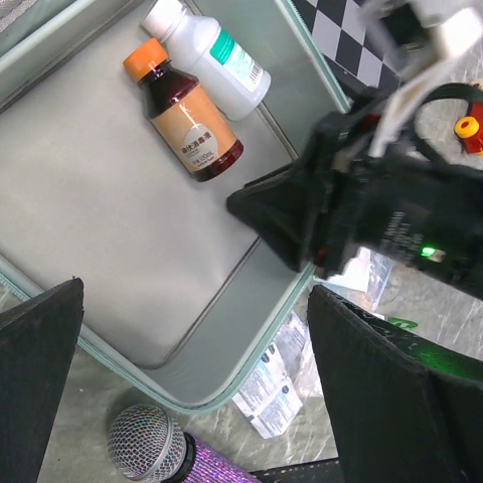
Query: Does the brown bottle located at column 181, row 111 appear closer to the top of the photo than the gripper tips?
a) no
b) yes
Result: b
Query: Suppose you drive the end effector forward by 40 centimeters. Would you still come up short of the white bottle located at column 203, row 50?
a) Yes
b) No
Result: b
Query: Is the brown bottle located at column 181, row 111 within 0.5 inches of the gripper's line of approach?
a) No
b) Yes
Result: a
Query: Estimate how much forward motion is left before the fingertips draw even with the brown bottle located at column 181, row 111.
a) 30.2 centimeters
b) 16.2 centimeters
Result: b
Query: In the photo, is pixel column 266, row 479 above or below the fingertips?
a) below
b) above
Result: a
